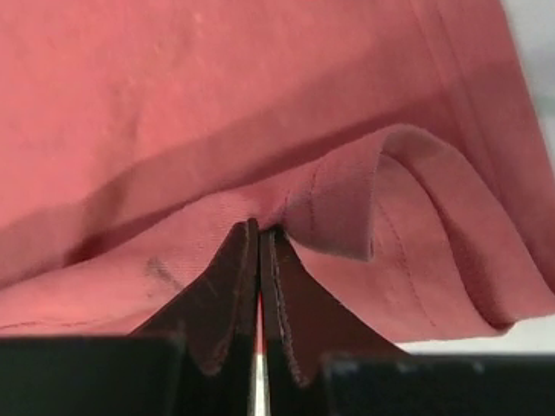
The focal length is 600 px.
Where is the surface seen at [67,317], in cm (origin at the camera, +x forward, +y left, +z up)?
(27.9, 9.7, -5.1)

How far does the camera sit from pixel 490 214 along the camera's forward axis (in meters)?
0.169

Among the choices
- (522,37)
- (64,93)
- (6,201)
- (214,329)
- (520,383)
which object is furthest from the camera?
(6,201)

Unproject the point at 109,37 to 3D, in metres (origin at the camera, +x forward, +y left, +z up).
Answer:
(0.197, 0.057, 0.058)

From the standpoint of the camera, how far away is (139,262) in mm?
244

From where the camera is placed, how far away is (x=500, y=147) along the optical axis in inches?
6.49

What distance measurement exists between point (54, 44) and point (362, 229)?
13.1 cm

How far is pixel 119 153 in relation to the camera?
0.223 meters

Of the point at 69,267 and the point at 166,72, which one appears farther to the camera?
the point at 69,267

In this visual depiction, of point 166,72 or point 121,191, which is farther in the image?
point 121,191

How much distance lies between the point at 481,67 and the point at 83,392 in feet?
0.484

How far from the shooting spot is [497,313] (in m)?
0.181

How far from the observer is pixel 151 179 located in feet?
0.733

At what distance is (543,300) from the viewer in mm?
175

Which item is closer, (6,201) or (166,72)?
(166,72)

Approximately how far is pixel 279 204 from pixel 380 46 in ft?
0.179

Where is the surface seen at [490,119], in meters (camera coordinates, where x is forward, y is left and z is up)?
(0.162, -0.058, 0.024)

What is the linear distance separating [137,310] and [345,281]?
102mm

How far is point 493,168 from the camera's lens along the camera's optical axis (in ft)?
0.554

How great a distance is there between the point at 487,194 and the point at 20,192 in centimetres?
19.3

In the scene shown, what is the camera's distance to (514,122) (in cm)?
16.0

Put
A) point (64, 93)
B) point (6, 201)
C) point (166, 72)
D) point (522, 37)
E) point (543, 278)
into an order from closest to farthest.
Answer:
1. point (522, 37)
2. point (543, 278)
3. point (166, 72)
4. point (64, 93)
5. point (6, 201)

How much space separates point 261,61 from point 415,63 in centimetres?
4.7
